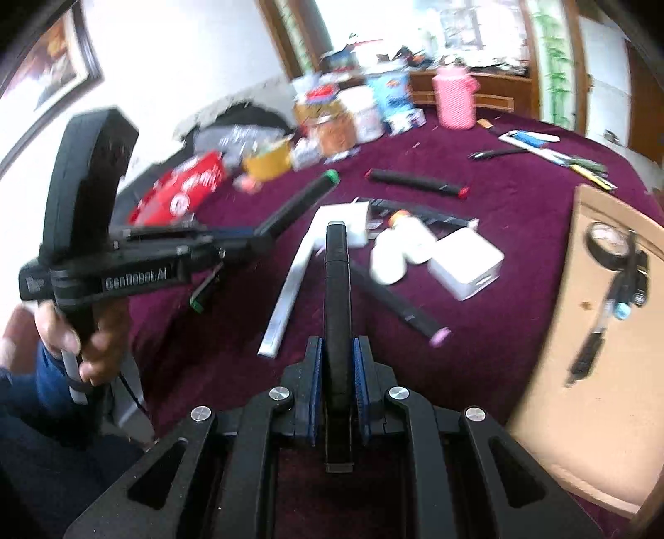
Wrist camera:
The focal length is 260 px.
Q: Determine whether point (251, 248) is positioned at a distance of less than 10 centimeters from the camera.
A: No.
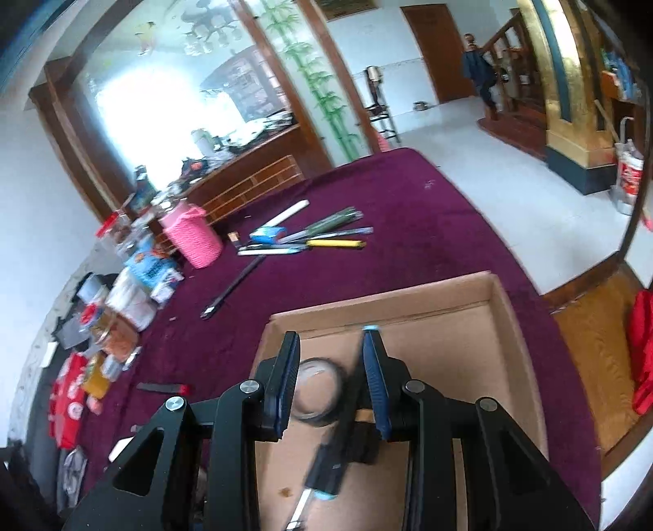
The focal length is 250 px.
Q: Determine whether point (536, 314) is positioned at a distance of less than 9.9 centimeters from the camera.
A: No.
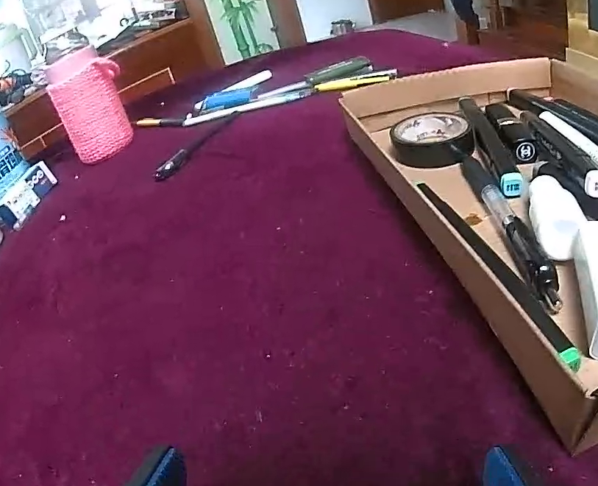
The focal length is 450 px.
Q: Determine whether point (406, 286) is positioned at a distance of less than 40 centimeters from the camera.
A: Yes.
